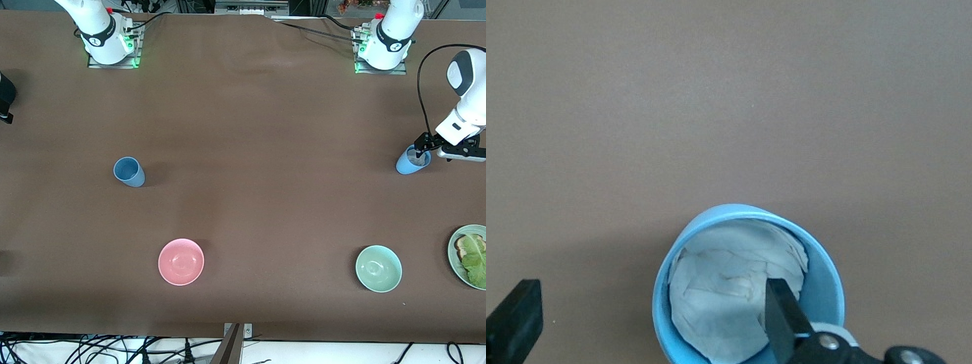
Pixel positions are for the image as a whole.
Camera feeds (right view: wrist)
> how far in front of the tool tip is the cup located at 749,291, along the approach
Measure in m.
0.017 meters.
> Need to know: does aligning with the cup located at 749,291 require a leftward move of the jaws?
No.
